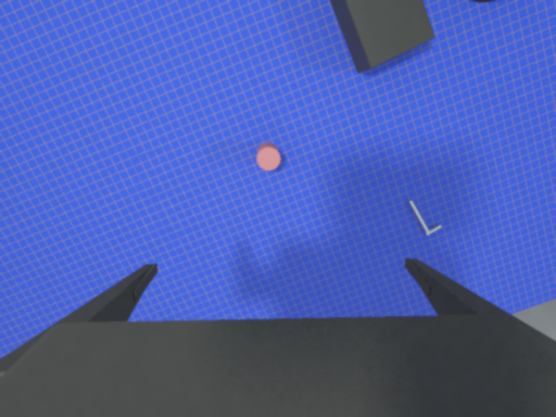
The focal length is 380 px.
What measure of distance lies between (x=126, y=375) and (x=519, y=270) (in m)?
0.448

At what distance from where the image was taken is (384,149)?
364mm

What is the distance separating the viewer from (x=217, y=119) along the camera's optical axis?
1.150 ft

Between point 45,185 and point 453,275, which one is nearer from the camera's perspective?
point 45,185

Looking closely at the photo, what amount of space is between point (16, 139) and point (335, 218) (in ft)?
0.999

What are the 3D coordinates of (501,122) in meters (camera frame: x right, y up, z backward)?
(0.211, 0.081, -0.361)

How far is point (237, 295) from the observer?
0.398 meters

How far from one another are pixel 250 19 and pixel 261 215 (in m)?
0.176

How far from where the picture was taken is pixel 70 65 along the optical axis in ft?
1.094

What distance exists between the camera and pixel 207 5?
326 millimetres

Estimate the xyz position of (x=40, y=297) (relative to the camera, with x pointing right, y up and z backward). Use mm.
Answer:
(-241, -90, -389)

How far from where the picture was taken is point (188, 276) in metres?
0.390

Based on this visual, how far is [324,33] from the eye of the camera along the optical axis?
33.5 cm

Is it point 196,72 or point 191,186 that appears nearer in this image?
point 196,72

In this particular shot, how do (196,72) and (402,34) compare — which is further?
(196,72)

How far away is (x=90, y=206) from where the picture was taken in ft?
1.204
